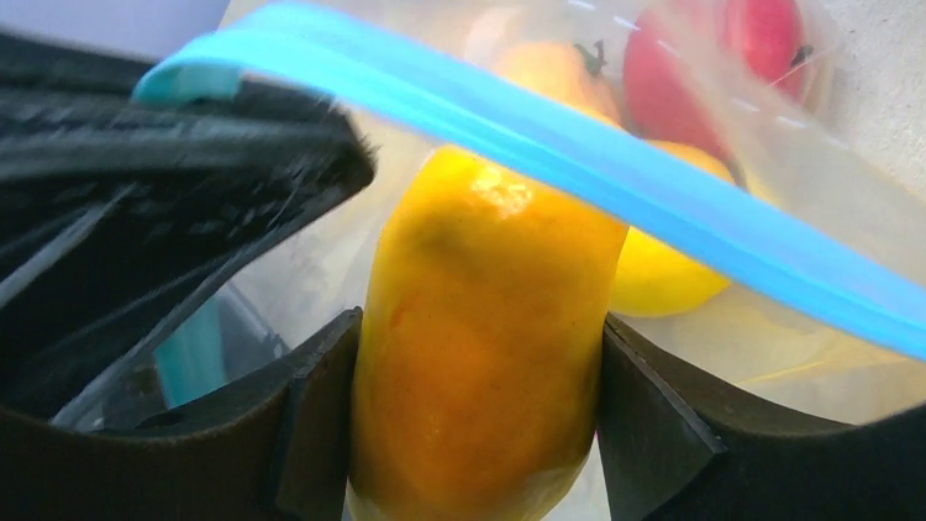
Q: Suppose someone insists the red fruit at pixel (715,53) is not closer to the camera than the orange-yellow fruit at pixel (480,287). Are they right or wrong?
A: right
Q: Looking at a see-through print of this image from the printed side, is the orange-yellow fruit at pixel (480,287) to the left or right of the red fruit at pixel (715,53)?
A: left
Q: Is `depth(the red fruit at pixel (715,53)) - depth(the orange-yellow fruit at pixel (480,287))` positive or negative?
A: positive
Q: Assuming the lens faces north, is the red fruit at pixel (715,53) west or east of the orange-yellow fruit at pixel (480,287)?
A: east
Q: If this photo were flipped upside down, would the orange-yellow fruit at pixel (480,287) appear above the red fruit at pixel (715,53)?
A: yes
